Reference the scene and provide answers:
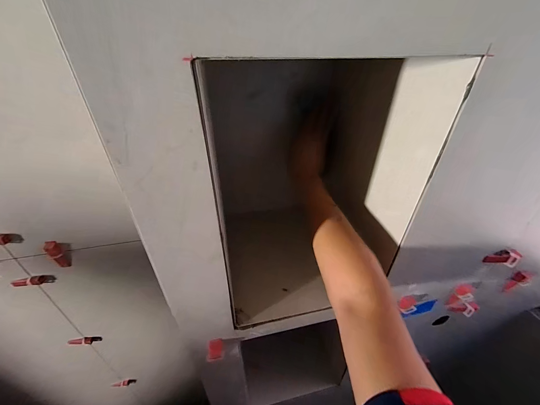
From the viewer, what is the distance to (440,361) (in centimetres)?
94.7

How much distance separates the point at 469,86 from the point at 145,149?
31.9 cm

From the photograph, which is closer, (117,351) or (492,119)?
(492,119)

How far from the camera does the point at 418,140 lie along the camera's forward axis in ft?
0.996

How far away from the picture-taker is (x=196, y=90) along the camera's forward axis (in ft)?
0.603

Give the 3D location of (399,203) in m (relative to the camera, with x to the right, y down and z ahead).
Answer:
(0.193, 0.001, 0.349)

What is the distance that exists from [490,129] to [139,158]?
0.495 metres

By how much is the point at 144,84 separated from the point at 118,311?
40.89 inches

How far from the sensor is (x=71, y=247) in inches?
22.37

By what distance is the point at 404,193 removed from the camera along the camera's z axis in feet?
1.112

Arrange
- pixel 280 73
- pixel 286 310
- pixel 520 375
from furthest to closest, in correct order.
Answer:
pixel 520 375, pixel 280 73, pixel 286 310

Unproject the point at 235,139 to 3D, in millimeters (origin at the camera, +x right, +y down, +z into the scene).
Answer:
(-84, -151, 562)

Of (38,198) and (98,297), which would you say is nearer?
(38,198)

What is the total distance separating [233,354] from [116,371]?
877 millimetres

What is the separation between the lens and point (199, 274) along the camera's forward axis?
0.965 ft

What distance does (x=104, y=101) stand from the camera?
0.171 m

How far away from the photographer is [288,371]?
0.734 m

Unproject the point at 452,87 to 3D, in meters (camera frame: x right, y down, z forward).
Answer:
(0.196, -0.123, 0.252)

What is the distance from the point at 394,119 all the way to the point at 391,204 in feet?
0.413

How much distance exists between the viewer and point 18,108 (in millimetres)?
551

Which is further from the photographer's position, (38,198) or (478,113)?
(38,198)

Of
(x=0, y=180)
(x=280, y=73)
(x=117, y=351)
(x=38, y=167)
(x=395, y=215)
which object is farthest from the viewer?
(x=117, y=351)

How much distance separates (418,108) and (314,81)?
0.224m
